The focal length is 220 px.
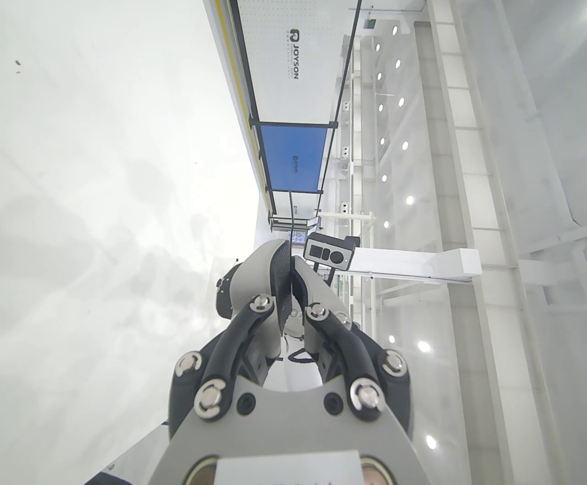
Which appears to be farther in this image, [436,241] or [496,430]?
[436,241]

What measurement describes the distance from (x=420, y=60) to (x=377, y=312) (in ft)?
15.542

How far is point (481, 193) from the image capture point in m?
2.693

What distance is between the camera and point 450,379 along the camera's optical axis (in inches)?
103.59

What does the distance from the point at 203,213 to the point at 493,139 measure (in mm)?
3817

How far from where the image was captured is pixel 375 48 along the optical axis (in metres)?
4.831

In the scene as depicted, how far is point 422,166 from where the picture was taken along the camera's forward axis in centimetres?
359.6

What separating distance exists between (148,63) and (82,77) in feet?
0.309

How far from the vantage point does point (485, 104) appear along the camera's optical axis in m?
2.890

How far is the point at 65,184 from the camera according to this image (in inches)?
5.70

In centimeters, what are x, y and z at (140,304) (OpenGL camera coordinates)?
(-17.5, -7.0, -23.1)

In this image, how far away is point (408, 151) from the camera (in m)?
3.962

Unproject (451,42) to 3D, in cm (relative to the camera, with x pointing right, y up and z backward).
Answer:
(257.6, 327.4, -347.6)

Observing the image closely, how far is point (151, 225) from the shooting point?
0.247 metres

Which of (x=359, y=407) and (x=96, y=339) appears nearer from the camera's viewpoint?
(x=359, y=407)

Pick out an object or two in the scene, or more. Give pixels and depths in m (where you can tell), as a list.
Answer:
- zip tie (291, 207)
- table (91, 183): 0.166 m

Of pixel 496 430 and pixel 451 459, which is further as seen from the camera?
pixel 451 459

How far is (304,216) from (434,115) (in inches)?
104.52
